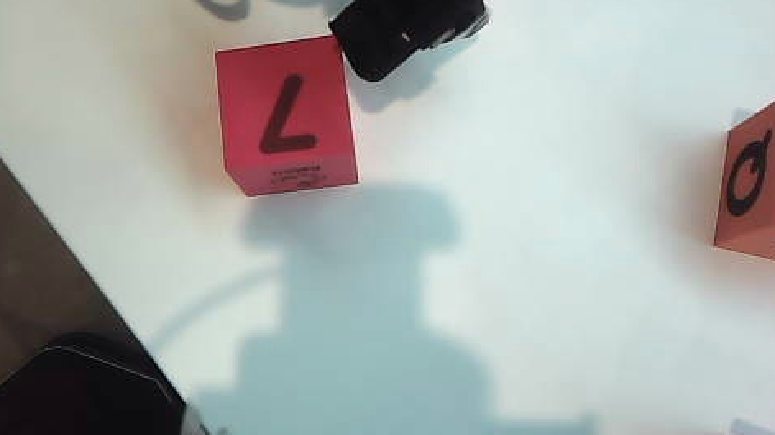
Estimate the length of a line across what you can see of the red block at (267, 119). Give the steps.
Physical span: about 5.0 cm
Edges: (221, 125), (348, 109)
Apparent span = sqrt((348 - 221)^2 + (125 - 109)^2) = 128 px
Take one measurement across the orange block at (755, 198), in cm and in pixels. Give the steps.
Physical span: about 5.4 cm
Edges: (755, 115), (755, 253)
Apparent span = 253 - 115 = 138 px
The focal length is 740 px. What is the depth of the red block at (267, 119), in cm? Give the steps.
Distance = focal length * physical span / apparent span = 740 * 5.0 / 128 = 28.9 cm
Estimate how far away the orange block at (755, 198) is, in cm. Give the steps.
Distance = focal length * physical span / apparent span = 740 * 5.4 / 138 = 29.0 cm
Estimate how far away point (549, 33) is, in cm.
33.7
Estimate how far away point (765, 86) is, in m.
0.319
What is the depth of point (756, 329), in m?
0.297
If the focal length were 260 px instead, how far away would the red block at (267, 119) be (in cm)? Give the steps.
Distance = focal length * physical span / apparent span = 260 * 5.0 / 128 = 10.2 cm
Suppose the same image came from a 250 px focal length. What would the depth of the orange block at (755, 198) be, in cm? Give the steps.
Distance = focal length * physical span / apparent span = 250 * 5.4 / 138 = 9.8 cm
